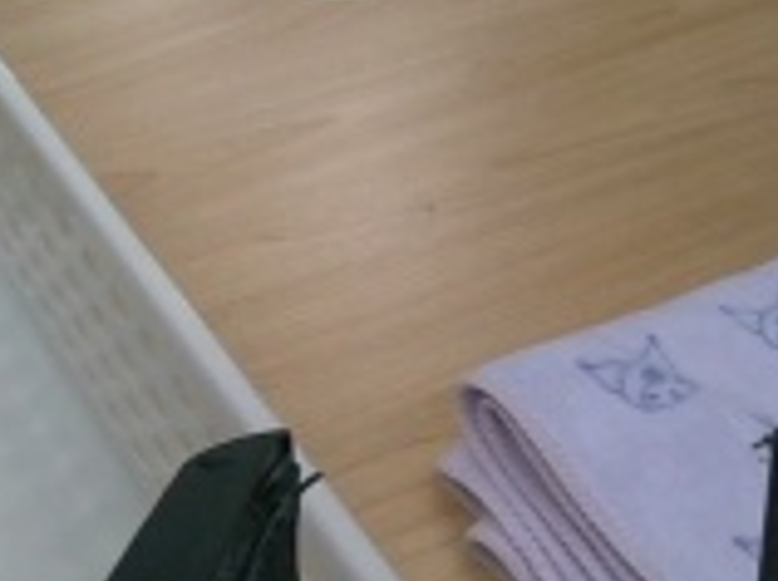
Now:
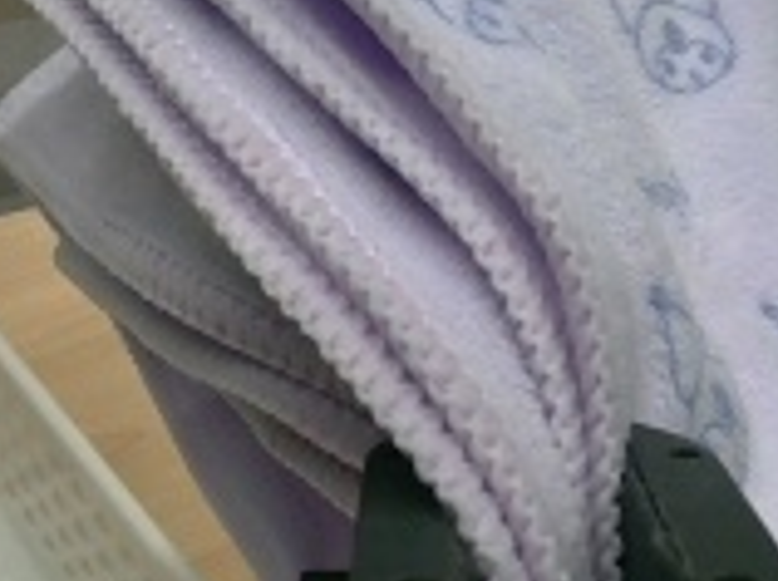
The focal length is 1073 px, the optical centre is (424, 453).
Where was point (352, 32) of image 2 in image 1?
out of view
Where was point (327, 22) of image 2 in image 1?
out of view
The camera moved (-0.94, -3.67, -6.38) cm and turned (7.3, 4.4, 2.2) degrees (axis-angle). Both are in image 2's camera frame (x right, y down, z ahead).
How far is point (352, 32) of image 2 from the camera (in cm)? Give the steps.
In image 1: out of view, so can't triangulate
Depth ≈ 9.8 cm
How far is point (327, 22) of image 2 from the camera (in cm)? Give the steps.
In image 1: out of view, so can't triangulate
Depth ≈ 9.7 cm
